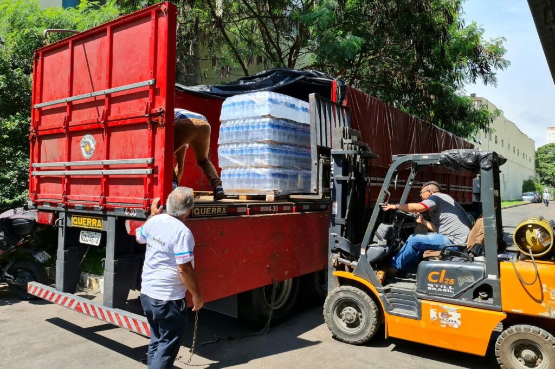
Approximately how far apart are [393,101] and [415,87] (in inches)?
54.4

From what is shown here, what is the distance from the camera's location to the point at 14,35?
349 inches

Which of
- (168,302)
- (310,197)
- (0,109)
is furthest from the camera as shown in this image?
(0,109)

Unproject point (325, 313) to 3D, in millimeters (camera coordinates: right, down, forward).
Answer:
(559, 1506, 4867)

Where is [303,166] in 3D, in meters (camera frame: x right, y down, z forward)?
(0.37, -0.25, 6.03)

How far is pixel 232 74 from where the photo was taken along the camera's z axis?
43.9 feet

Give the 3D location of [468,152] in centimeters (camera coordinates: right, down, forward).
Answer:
(190, -32, 416)

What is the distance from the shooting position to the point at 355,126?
6.39m

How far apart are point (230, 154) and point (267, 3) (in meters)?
6.55

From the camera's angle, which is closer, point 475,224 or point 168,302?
point 168,302

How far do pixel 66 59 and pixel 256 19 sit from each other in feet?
25.5

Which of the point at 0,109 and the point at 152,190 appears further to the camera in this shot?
the point at 0,109

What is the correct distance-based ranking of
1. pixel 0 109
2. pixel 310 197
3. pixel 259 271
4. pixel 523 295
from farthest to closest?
pixel 0 109, pixel 310 197, pixel 259 271, pixel 523 295

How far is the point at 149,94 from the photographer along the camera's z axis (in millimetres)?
3912

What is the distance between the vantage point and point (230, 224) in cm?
434

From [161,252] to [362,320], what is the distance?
8.32 feet

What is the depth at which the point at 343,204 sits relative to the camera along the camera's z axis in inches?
198

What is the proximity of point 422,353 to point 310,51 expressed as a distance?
8227 millimetres

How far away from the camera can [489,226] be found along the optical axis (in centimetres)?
398

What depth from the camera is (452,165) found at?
169 inches

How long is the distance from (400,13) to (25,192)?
8.81 m

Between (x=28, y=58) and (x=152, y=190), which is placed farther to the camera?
(x=28, y=58)

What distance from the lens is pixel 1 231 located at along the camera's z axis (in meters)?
5.71
